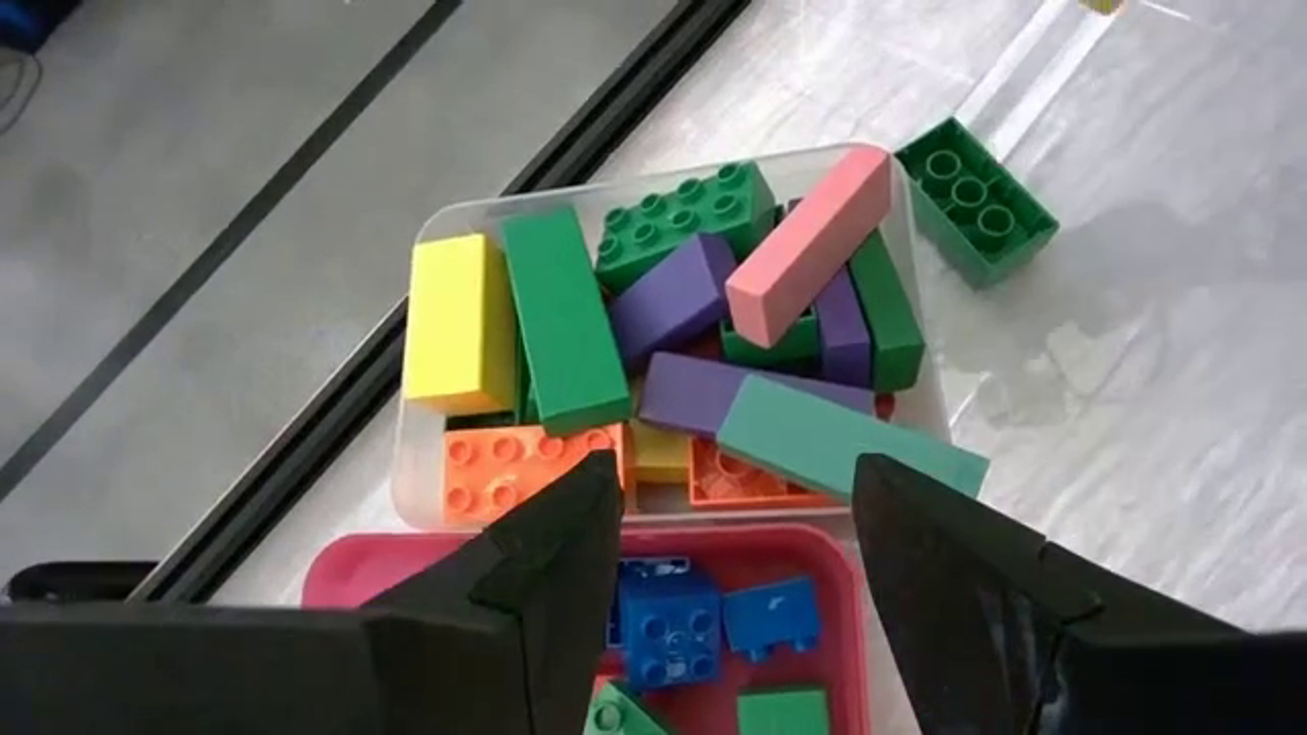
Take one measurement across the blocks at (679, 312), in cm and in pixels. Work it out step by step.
Actual size ≈ 2.8 cm
Endpoints: (652, 271), (696, 337)
Size in the image = √((696 − 652)² + (337 − 271)²) = 79 px
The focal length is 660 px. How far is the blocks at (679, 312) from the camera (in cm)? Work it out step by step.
Depth = focal length × actual size ÷ size in the image = 660 × 2.8 ÷ 79 = 23.4 cm
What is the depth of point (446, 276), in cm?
24.3
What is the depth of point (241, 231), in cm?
156.6
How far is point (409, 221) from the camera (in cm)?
145.6
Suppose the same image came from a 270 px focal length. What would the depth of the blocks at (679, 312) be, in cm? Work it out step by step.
Depth = focal length × actual size ÷ size in the image = 270 × 2.8 ÷ 79 = 9.6 cm
